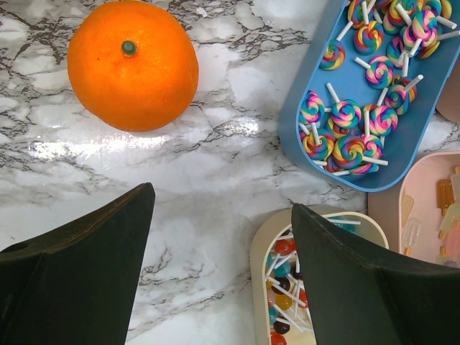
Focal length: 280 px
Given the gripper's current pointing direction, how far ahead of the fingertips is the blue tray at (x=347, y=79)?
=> 5.2 inches or so.
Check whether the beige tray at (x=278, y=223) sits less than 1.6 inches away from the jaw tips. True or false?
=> false
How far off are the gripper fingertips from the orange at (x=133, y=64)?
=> roughly 3.5 inches
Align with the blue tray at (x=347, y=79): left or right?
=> Pretty sure it's right.
